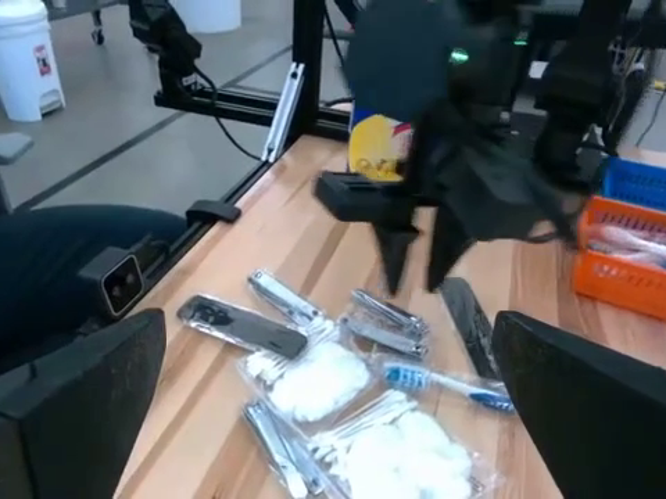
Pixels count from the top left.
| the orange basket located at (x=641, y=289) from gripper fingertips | 42 cm. |
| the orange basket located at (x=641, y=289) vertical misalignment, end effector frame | Down 12 cm. |
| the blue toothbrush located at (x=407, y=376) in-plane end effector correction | Right 8 cm / down 16 cm. |
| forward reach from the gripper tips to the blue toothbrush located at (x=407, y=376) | 20 cm. |
